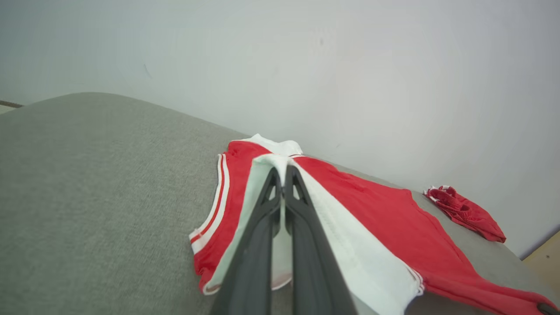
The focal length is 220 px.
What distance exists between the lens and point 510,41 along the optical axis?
545mm

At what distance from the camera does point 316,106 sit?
0.592 m

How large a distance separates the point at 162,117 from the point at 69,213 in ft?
0.740

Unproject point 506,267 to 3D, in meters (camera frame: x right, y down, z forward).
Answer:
(0.431, 0.220, 0.373)

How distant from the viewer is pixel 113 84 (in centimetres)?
53.1

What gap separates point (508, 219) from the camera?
0.844 meters

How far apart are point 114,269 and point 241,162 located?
19.2cm

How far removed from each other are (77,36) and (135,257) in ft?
1.967

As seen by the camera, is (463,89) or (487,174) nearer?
(463,89)

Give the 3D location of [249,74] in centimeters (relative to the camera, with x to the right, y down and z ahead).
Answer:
(-7.6, -19.9, 54.4)

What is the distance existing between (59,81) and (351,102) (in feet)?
2.522

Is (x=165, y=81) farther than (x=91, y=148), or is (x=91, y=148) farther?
(x=165, y=81)

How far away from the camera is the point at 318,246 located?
0.210ft

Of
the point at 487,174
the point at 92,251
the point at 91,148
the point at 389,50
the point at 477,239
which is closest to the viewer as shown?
the point at 92,251

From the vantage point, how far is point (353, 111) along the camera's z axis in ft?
1.983

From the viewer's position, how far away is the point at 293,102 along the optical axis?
58.2 centimetres

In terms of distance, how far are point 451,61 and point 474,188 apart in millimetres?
496

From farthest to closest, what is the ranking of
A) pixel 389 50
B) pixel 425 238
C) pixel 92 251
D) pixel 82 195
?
pixel 389 50 → pixel 425 238 → pixel 82 195 → pixel 92 251

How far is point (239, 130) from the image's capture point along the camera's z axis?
1.983ft

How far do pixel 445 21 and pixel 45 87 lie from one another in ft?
3.421

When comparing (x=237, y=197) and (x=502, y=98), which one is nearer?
(x=237, y=197)

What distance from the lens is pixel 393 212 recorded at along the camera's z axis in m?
0.372

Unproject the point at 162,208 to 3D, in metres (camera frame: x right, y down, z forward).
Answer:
(-0.115, 0.057, 0.211)
